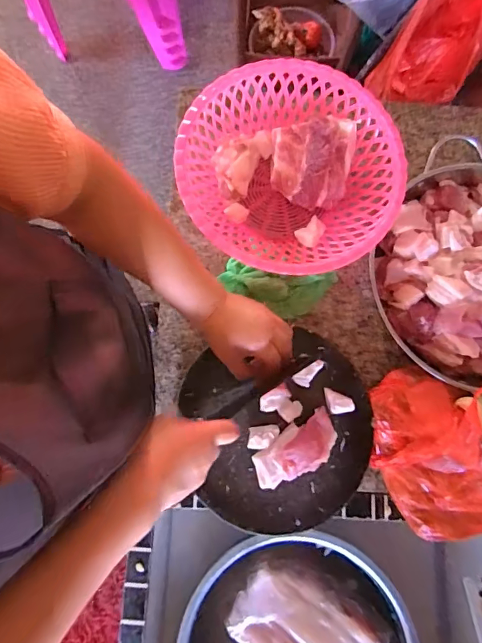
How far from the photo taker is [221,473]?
58.2cm

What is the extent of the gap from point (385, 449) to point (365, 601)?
0.27m

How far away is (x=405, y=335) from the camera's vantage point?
61.6 centimetres

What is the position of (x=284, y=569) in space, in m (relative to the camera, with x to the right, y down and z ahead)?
(0.064, 0.376, 0.740)

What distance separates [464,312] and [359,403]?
17.9 centimetres

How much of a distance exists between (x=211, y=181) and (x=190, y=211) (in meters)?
0.12

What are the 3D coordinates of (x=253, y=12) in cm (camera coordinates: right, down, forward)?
(3.7, -86.6, 108.4)

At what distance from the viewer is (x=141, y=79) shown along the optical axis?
1382mm

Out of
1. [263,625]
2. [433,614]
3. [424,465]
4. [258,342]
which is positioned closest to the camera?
[258,342]

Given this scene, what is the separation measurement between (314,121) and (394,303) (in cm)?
28.4

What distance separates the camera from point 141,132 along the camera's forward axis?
138.3 cm

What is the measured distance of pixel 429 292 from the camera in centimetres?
58.8

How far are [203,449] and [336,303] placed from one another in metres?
0.31

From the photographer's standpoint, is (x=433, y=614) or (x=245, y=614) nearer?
(x=245, y=614)

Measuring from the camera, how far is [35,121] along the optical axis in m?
0.26

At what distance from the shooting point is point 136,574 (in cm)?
62.2

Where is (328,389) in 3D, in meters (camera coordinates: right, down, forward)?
(0.116, 0.085, 0.600)

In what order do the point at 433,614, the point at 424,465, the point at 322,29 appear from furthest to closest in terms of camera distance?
the point at 322,29
the point at 433,614
the point at 424,465

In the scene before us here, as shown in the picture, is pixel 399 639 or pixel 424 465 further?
pixel 399 639

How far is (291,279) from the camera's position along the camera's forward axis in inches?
25.13

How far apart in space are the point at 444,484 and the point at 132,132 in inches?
52.16

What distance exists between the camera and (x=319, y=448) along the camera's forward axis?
57.1cm

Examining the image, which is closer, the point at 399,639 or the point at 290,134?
the point at 290,134
